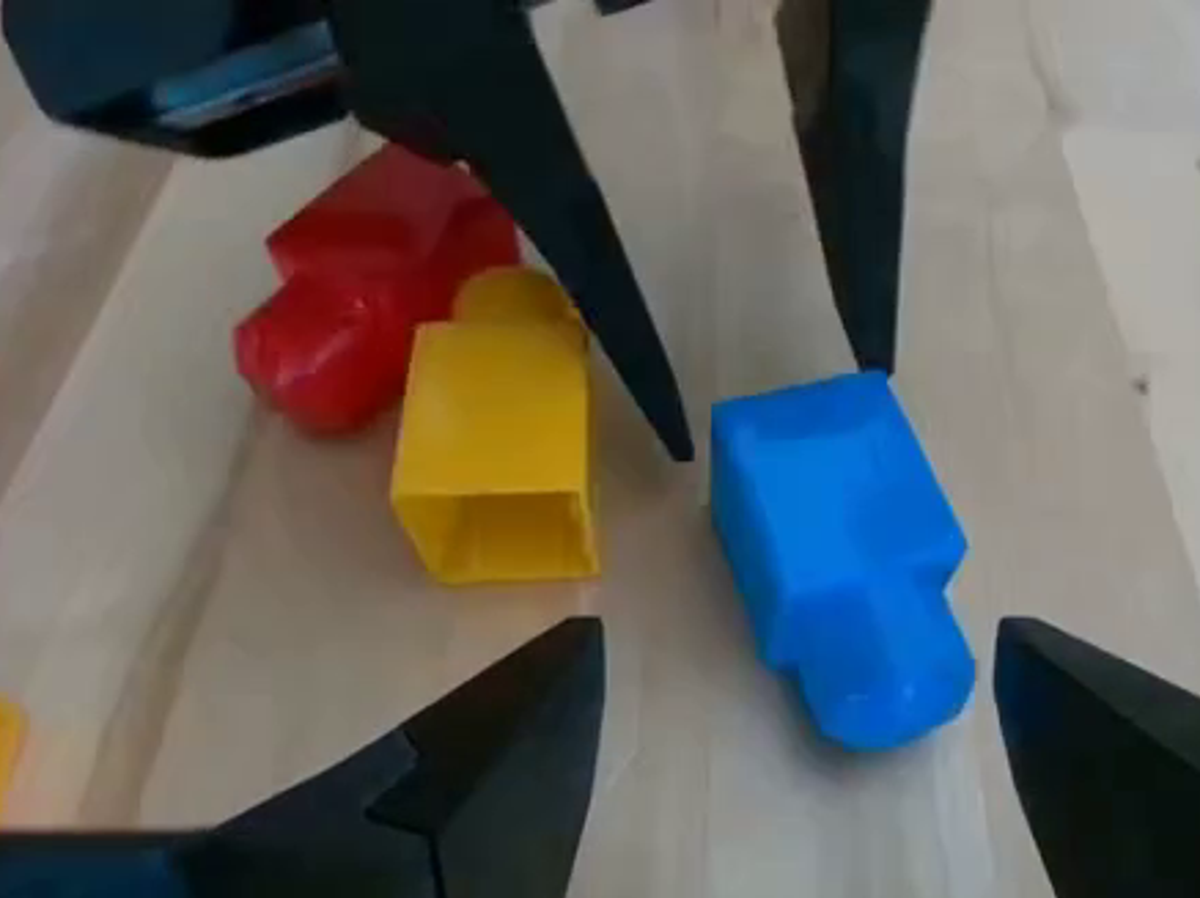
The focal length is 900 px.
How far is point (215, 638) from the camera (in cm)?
15.9
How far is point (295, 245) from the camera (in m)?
0.17
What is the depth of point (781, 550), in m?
0.14
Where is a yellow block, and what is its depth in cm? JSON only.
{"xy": [492, 427], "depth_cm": 14.8}
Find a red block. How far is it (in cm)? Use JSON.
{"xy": [358, 284], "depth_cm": 16.8}
